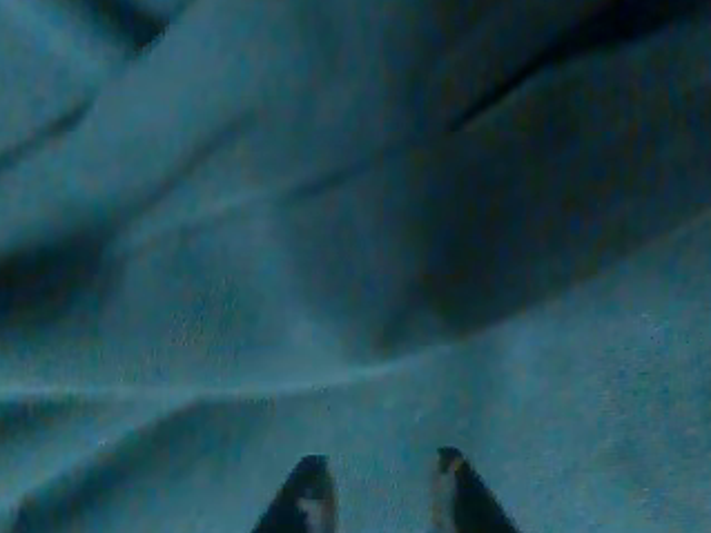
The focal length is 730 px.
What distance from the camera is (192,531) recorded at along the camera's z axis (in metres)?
0.181

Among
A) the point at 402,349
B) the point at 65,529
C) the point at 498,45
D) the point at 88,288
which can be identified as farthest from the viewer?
the point at 65,529

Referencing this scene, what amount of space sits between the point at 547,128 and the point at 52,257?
11.8 centimetres

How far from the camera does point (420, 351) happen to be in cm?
14.7

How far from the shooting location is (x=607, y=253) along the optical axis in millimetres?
130

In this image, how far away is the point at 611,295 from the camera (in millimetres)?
133

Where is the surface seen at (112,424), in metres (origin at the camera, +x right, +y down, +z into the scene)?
(-0.059, 0.039, 0.179)

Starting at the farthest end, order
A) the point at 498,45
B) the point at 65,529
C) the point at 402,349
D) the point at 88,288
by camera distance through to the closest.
the point at 65,529 → the point at 88,288 → the point at 402,349 → the point at 498,45

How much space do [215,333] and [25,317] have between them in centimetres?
5.2

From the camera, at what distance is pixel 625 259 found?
0.130m

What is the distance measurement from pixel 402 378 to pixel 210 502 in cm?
6.1

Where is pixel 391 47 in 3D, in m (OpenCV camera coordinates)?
(0.007, -0.040, 0.132)

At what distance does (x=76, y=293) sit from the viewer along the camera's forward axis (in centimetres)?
17.3

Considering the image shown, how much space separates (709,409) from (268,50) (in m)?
0.107

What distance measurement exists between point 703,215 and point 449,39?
54mm

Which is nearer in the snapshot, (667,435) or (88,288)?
(667,435)

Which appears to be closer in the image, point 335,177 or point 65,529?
point 335,177

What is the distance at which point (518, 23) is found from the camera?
0.125 metres

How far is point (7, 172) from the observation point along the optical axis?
16.9 cm

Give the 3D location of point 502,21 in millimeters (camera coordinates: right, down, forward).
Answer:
(26, -43, 126)

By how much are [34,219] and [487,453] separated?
116mm

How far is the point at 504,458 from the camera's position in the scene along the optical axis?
0.485ft
